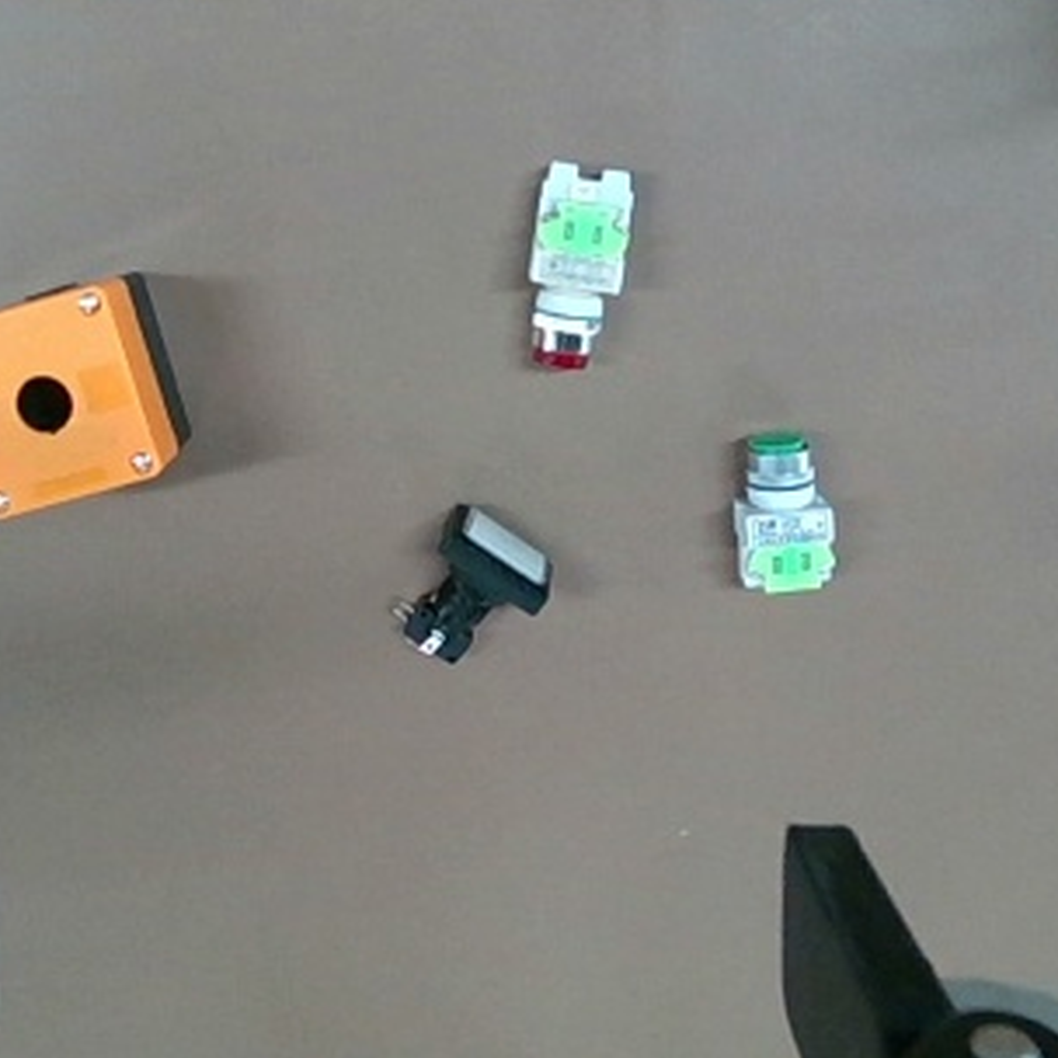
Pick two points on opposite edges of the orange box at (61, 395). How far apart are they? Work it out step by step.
Real size ≈ 7.7 cm
Opposite edges: (31, 301), (93, 493)
Size in pixels = √((93 - 31)² + (493 - 301)²) = 202 px
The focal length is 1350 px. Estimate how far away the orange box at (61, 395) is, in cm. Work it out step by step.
Distance from the camera = focal length · real size / size in pixels = 1350 · 7.7 / 202 = 51.5 cm
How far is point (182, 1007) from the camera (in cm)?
62.5
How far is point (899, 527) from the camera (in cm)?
59.2
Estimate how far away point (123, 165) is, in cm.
56.2
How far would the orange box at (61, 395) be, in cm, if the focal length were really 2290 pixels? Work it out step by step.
Distance from the camera = focal length · real size / size in pixels = 2290 · 7.7 / 202 = 87.3 cm
